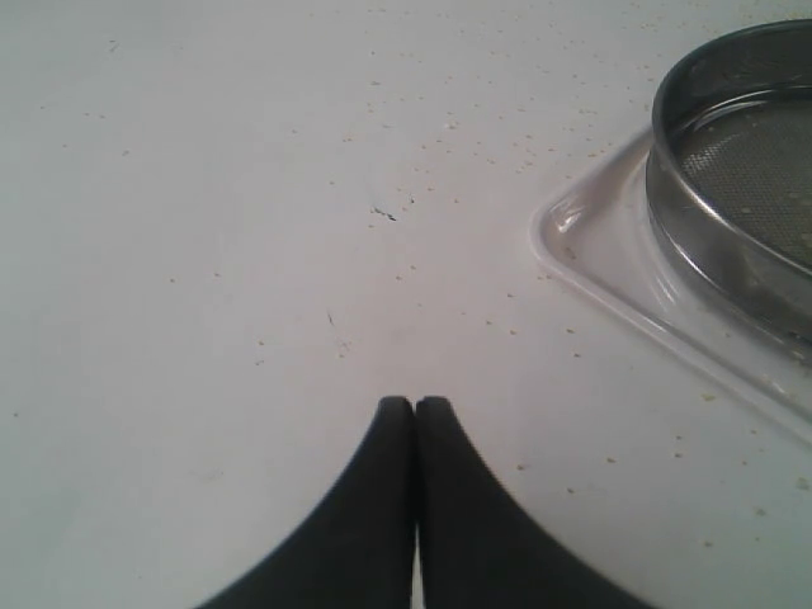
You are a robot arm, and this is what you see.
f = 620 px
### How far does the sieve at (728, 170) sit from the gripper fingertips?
The sieve at (728, 170) lies roughly 0.271 m from the fingertips.

